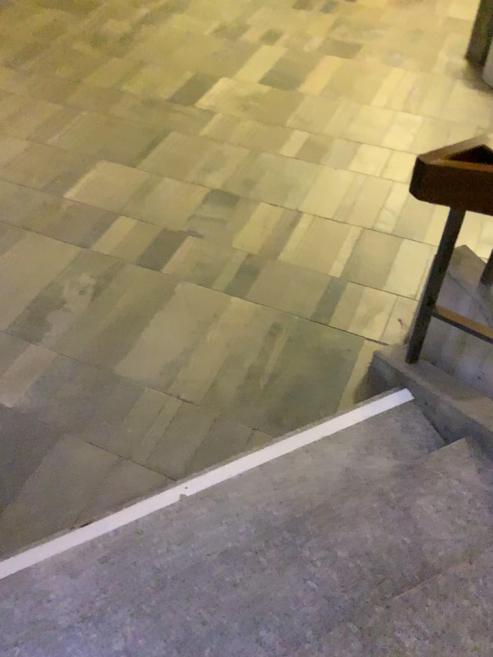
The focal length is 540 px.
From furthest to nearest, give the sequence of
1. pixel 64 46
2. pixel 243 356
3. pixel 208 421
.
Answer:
1. pixel 64 46
2. pixel 243 356
3. pixel 208 421

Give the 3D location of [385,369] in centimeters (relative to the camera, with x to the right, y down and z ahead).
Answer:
(56, 19, 219)

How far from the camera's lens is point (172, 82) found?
3877 mm

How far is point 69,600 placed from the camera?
1541mm

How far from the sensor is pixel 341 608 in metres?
1.35

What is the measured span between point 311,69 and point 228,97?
0.71m

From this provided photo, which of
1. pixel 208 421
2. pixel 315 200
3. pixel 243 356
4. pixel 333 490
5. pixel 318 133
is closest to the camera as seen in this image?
pixel 333 490

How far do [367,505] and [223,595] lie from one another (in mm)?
469

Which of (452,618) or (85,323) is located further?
(85,323)

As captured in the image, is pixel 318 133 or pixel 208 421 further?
pixel 318 133

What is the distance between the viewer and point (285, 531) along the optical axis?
1.54 m

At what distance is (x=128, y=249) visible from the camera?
9.00 feet

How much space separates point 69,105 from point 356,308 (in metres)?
2.52

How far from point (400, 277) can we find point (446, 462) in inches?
44.7

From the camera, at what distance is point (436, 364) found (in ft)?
6.84

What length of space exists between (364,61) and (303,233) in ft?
6.57

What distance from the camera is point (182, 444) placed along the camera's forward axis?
6.66ft

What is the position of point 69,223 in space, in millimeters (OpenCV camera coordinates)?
(-933, -521, 2885)

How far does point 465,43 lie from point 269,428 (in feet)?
11.7

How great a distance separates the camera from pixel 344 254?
2.69 m

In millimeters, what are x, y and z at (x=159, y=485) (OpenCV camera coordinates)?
(-303, 575, 1916)

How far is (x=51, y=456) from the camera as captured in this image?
2.00 meters

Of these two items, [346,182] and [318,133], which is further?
[318,133]
